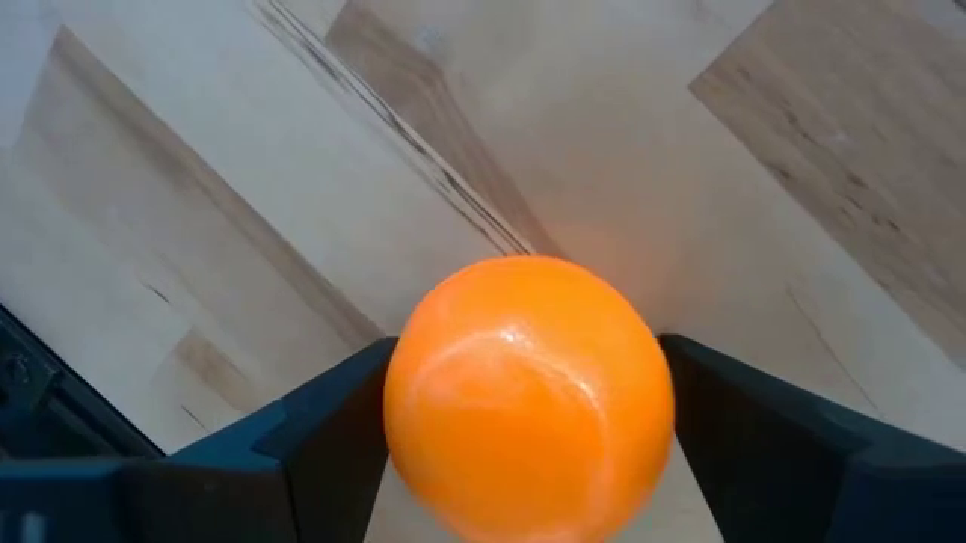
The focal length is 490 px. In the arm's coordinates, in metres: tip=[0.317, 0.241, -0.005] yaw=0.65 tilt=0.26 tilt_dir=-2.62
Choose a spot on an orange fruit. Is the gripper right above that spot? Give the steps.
Orange fruit: pixel (532, 397)
Where the gripper would land: (535, 357)
Error right in the picture ≈ 0.005 m
Error up in the picture ≈ 0.011 m, ignoring height (the point only appears below the landing spot because of the viewpoint)
Picture right, in the arm's axes = (cos(yaw), sin(yaw)) = (cos(0.65), sin(0.65)) = (0.796, 0.605)
Picture up, in the arm's axes = (-sin(yaw), cos(yaw)) = (-0.605, 0.796)
Move = error right × picture right + error up × picture up = 0.005 × (0.796, 0.605) + 0.011 × (-0.605, 0.796) = (-0.003, 0.012) m
Goal = tip + move = (0.317, 0.241) + (-0.003, 0.012) = (0.314, 0.253) m
Distance to move = √((-0.003)² + 0.012²) = 0.012 m
Lined up (within 0.02 m)? 0.012 < 0.02, so yes
